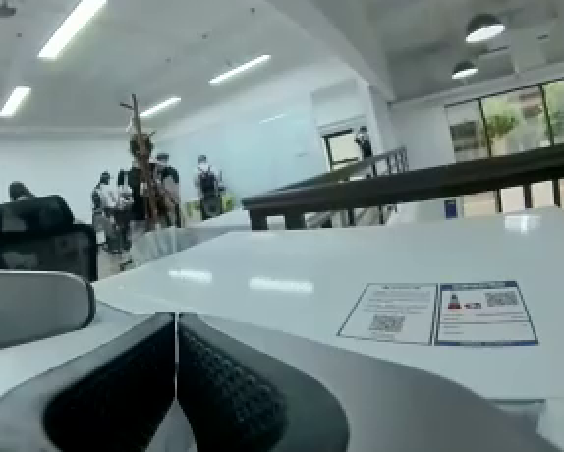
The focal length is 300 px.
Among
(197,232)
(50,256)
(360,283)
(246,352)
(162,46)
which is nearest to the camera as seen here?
(246,352)

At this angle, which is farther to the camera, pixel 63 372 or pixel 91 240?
pixel 91 240

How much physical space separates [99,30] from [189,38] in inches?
57.06

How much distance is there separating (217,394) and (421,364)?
93mm

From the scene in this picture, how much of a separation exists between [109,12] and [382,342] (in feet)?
13.834

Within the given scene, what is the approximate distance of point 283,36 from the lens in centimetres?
432.0

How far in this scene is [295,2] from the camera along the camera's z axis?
1683mm

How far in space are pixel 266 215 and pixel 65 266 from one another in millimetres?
878

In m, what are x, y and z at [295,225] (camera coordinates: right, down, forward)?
(0.046, -0.003, 1.025)

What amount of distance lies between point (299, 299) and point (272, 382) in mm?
158

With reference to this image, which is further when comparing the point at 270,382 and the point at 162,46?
the point at 162,46

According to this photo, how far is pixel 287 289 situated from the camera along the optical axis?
0.252 meters

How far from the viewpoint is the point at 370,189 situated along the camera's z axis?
913 millimetres

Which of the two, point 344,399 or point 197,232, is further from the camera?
point 197,232

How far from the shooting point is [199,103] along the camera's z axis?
5.049m

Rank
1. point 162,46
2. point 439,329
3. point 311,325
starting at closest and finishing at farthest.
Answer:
1. point 439,329
2. point 311,325
3. point 162,46

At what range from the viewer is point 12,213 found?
2.931 ft

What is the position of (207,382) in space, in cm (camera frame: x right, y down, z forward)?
(-2.2, 5.3, 9.5)

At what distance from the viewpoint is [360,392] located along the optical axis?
0.230ft

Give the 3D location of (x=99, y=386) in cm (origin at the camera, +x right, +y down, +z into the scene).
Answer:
(-4.4, 4.5, 6.6)

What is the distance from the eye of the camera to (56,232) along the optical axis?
1.032m

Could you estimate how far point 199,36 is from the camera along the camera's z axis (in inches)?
152.66

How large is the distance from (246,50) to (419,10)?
2.936m
